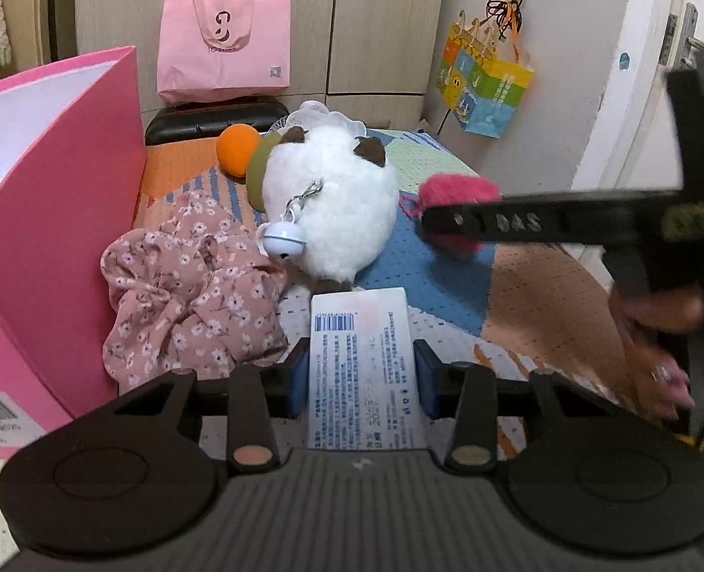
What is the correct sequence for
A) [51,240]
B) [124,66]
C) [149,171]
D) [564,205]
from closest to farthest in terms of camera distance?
[51,240] < [564,205] < [124,66] < [149,171]

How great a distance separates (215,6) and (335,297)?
2.846 feet

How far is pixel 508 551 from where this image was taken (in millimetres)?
37

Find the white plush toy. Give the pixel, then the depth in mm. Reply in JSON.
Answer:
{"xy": [330, 206], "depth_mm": 172}

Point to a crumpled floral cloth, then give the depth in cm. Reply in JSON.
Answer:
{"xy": [190, 291], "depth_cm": 15.5}

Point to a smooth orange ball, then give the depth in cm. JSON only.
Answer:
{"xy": [238, 149], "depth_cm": 27.1}

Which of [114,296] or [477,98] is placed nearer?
[114,296]

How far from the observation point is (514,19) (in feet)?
2.061

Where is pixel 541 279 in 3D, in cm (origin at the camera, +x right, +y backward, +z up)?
(13.0, -23.4, 0.3)

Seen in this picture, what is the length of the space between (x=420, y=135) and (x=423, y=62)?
2.660 feet

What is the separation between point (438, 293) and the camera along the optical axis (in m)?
0.214

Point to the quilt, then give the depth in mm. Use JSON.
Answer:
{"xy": [530, 276], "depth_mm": 235}

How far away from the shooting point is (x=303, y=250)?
0.170 metres

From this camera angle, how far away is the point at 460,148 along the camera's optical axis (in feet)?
3.319

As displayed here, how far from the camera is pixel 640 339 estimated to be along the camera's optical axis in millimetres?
140

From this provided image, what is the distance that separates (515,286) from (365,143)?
0.130 m

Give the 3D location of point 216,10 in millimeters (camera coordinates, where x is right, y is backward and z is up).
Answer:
(-320, -647, 631)

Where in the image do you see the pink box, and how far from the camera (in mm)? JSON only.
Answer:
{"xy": [56, 231], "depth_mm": 99}

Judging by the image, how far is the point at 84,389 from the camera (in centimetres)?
10.6

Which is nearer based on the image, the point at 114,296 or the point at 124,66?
the point at 114,296

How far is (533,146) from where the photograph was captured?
72.4 cm

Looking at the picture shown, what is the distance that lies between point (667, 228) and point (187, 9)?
95.3 cm

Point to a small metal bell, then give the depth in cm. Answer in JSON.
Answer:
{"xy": [280, 241], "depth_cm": 16.2}
